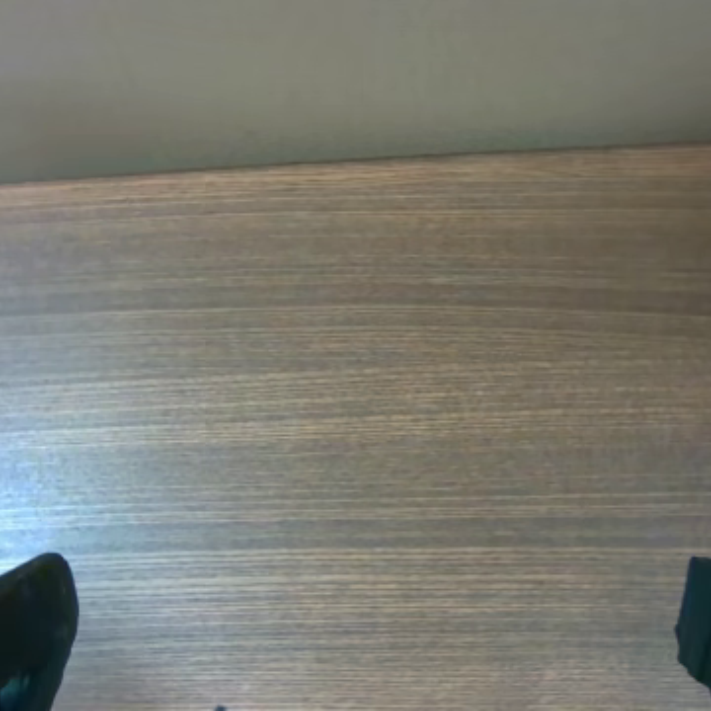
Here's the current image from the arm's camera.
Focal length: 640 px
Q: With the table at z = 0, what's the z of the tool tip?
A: about 0.221m
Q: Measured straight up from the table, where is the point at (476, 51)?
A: about 0.067m
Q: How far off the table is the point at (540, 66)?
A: about 0.055m
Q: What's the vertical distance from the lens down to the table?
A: about 0.321m
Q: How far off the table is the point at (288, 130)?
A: about 0.016m
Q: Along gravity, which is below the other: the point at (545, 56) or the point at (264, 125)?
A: the point at (264, 125)
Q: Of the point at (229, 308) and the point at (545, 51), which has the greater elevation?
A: the point at (545, 51)
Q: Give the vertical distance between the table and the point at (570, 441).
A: about 0.000m
